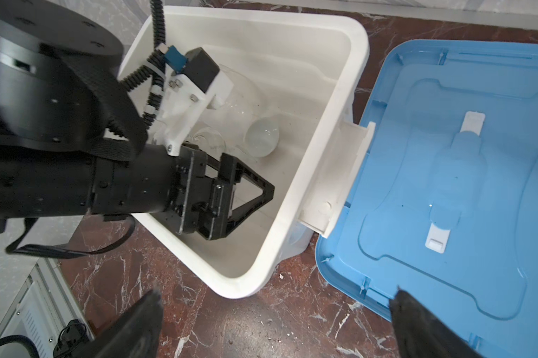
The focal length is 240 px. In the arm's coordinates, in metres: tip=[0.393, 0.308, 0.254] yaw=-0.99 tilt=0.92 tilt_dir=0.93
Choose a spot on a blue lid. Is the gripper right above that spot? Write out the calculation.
Blue lid: pixel (518, 188)
Going straight down, the gripper lands at: (350, 275)
Offset right in the picture: about 0.185 m
Offset up in the picture: about 0.081 m
Picture right, in the arm's axes = (cos(yaw), sin(yaw)) = (cos(-0.99), sin(-0.99)) = (0.549, -0.836)
Picture up, in the arm's axes = (-sin(yaw), cos(yaw)) = (0.836, 0.549)
Move = offset right * picture right + offset up * picture up = 0.185 * (0.549, -0.836) + 0.081 * (0.836, 0.549) = (0.169, -0.110) m
New position = tip + move = (0.393, 0.308) + (0.169, -0.110) = (0.562, 0.198) m
Distance to move = sqrt(0.169^2 + (-0.110)^2) = 0.202 m
Lined up (within 0.02 m)? 0.202 >= 0.02, so no
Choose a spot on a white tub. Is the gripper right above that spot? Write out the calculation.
White tub: pixel (299, 54)
Going straight down, the gripper lands at: (350, 275)
Offset right in the picture: about -0.010 m
Offset up in the picture: about 0.217 m
Picture right, in the arm's axes = (cos(yaw), sin(yaw)) = (cos(-0.99), sin(-0.99)) = (0.549, -0.836)
Picture up, in the arm's axes = (-sin(yaw), cos(yaw)) = (0.836, 0.549)
Move = offset right * picture right + offset up * picture up = -0.010 * (0.549, -0.836) + 0.217 * (0.836, 0.549) = (0.176, 0.127) m
New position = tip + move = (0.393, 0.308) + (0.176, 0.127) = (0.569, 0.435) m
Distance to move = sqrt(0.176^2 + 0.127^2) = 0.217 m
Lined up (within 0.02 m)? 0.217 >= 0.02, so no
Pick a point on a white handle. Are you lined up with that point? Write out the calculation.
White handle: pixel (351, 137)
Going straight down, the gripper lands at: (350, 275)
Offset right in the picture: about 0.032 m
Offset up in the picture: about 0.103 m
Picture right, in the arm's axes = (cos(yaw), sin(yaw)) = (cos(-0.99), sin(-0.99)) = (0.549, -0.836)
Picture up, in the arm's axes = (-sin(yaw), cos(yaw)) = (0.836, 0.549)
Move = offset right * picture right + offset up * picture up = 0.032 * (0.549, -0.836) + 0.103 * (0.836, 0.549) = (0.104, 0.030) m
New position = tip + move = (0.393, 0.308) + (0.104, 0.030) = (0.497, 0.338) m
Distance to move = sqrt(0.104^2 + 0.030^2) = 0.108 m
Lined up (within 0.02 m)? 0.108 >= 0.02, so no
